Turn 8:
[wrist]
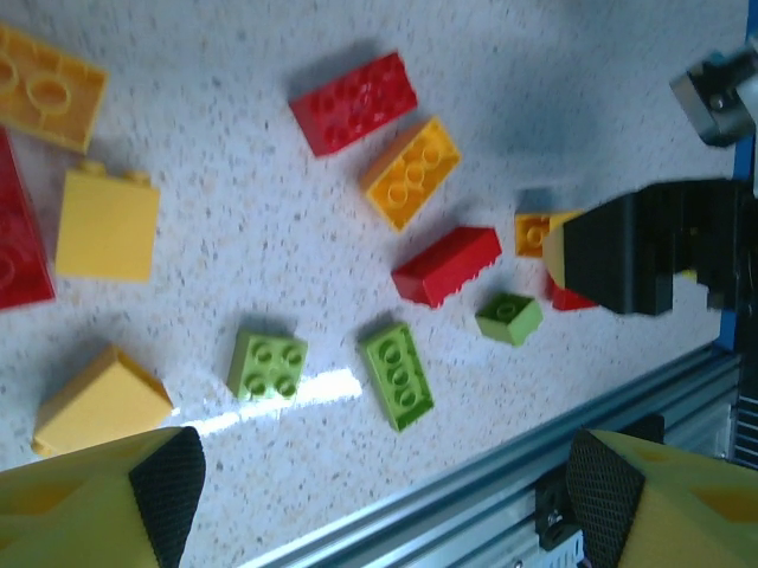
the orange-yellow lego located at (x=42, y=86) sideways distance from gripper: 12.5 centimeters to the left.
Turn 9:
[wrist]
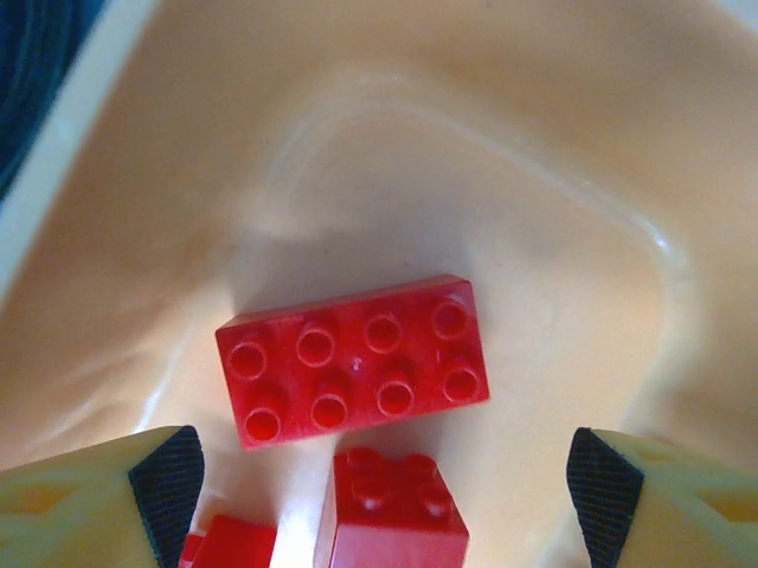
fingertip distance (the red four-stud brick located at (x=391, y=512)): 2.4 centimeters.
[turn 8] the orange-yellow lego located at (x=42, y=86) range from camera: 16.4 centimeters.
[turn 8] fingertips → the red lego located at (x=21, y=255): 15.7 centimeters.
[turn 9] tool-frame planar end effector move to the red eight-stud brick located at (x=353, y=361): 0.8 centimeters to the left, then 0.6 centimeters up.
